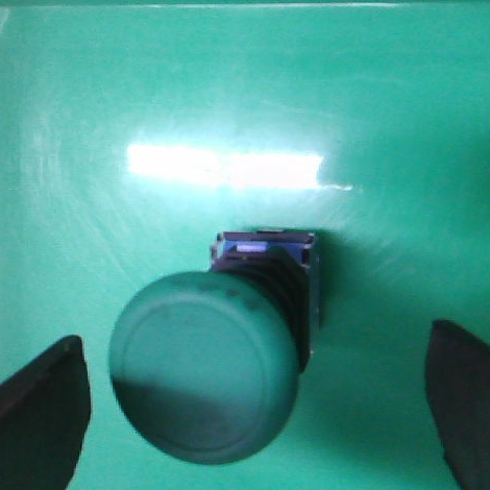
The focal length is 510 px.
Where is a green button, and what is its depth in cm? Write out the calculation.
Location: (204, 357)
Opposite edges: (204, 272), (204, 463)
Size in pixels = 463 − 272 = 191 px
Actual size ≈ 3.5 cm
Depth = focal length × actual size ÷ size in pixels = 510 × 3.5 ÷ 191 = 9.3 cm
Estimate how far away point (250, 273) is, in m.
0.119
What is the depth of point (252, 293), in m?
0.096
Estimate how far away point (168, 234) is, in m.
0.185
